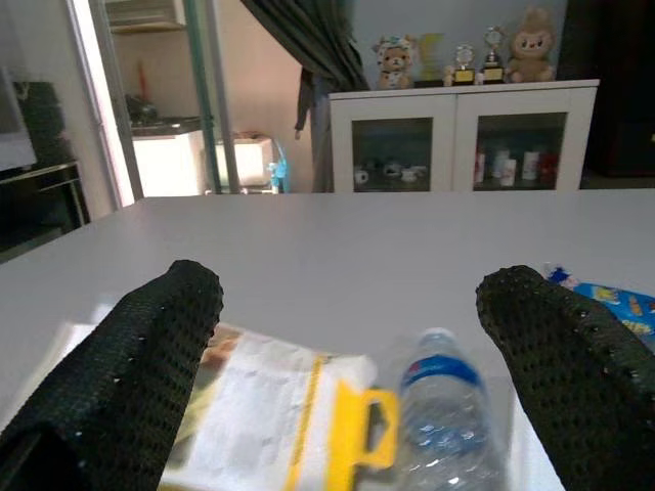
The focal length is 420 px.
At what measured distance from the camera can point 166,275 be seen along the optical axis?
9.0 cm

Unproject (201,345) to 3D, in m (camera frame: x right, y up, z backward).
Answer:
(-0.028, -0.023, -0.091)

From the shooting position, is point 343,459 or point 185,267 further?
point 343,459

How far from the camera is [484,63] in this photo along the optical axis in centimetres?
128.7

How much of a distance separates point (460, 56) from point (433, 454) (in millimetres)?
1344

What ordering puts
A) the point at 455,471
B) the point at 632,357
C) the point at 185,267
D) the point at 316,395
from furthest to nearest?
1. the point at 316,395
2. the point at 455,471
3. the point at 185,267
4. the point at 632,357

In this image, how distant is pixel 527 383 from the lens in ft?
0.279

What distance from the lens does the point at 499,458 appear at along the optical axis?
0.611ft

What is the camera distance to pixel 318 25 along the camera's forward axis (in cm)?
134.0

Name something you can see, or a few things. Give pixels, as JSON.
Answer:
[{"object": "clear plastic bottle", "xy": [440, 410]}, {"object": "white glass-door cabinet", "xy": [461, 134]}]

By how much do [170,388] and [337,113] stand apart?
1149mm

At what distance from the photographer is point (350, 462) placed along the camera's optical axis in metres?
0.198

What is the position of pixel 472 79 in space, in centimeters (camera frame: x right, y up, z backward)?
(45.0, 49.7, -127.7)

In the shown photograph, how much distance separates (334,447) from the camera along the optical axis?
0.201m

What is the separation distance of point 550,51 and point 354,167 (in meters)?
0.702

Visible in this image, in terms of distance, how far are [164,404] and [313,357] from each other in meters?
0.184

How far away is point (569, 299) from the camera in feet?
0.255
